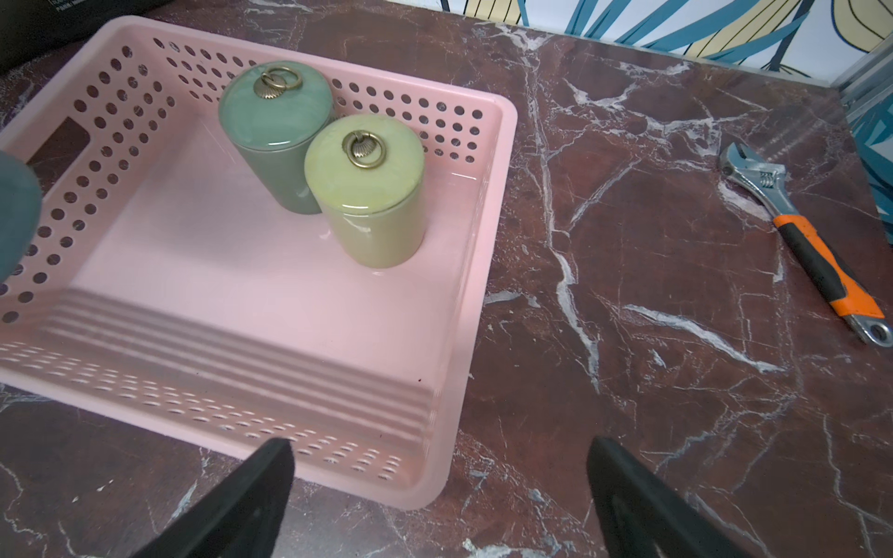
A stop to keep the green canister at [275, 129] from being shoved away by the gripper should go on which side of the green canister at [275, 129], left or right, in the camera's view?

left

Would the NumPy slice img[:, img.shape[1] // 2:] include the green canister at [275, 129]?

no

